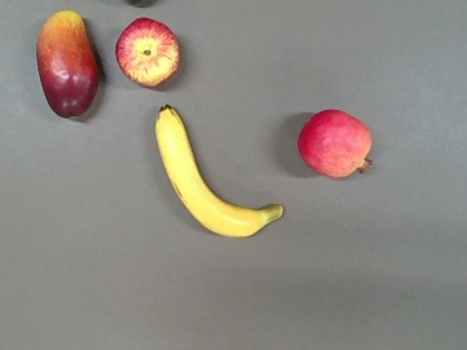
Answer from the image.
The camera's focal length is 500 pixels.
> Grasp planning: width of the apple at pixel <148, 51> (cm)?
Approximately 7.2 centimetres.
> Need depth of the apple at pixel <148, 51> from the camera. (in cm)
Approximately 55.0 centimetres.
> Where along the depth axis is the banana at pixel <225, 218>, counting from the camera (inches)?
Approximately 23.3 inches.
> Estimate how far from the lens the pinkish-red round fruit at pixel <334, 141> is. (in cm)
Approximately 54.3 centimetres.
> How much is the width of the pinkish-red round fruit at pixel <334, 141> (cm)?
Approximately 7.8 centimetres.
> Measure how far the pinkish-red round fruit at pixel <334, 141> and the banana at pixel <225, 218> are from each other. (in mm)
Approximately 151 millimetres.
